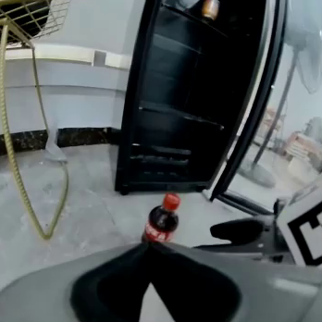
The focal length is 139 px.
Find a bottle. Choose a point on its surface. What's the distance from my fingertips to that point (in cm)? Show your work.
Where the fingertips would meet: at (154, 237), depth ≈ 11.0 cm
Bottle: at (162, 221), depth ≈ 25.1 cm
Ahead = object depth − fingertip depth = 25.1 − 11.0 = 14.1 cm
Right of the fingertips ≈ 2.4 cm
Down from the fingertips ≈ 3.6 cm
Straight-line distance = √(ahead² + right² + down²) = √(14.1² + 2.4² + 3.6²) = 14.7 cm
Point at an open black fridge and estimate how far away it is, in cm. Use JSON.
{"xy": [199, 78], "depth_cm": 53.9}
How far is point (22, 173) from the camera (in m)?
0.44
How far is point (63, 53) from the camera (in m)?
0.59
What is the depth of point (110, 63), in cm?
72.5
